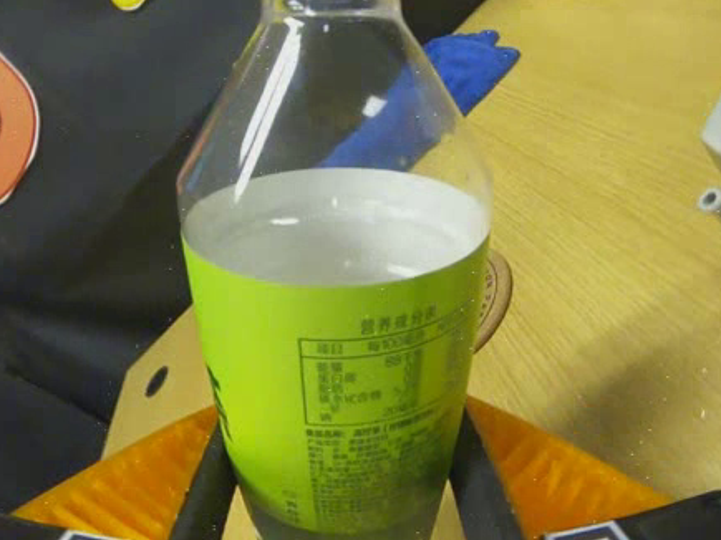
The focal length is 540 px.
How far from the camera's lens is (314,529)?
0.12 m

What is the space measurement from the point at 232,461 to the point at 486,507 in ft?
0.20

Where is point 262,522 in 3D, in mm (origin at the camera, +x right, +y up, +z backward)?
(-25, -79, -126)

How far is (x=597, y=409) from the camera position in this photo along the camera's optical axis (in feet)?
0.68

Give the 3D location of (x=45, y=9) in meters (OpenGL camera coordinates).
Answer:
(-0.381, 0.340, -0.469)

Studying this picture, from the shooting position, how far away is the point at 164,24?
505 millimetres

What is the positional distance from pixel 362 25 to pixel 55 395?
2.923 feet

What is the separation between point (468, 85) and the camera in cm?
47.4

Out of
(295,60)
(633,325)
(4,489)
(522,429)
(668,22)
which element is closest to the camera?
(295,60)

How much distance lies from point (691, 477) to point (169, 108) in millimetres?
621

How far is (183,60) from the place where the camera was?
0.53 m

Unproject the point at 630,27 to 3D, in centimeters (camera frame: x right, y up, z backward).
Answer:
(22.5, 21.2, -34.1)

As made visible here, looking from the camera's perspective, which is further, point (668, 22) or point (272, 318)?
point (668, 22)

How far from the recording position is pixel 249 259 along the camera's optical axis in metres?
0.09

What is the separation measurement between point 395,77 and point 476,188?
0.091 feet

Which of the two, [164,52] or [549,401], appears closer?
[549,401]

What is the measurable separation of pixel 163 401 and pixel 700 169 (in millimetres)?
570

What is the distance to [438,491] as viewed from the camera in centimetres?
12.9

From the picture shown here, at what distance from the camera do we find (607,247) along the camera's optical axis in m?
0.26

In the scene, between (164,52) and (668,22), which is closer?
(668,22)

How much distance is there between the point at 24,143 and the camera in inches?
22.05

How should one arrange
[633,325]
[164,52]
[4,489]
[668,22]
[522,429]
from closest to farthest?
[522,429]
[633,325]
[668,22]
[164,52]
[4,489]

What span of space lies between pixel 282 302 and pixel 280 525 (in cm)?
7.8
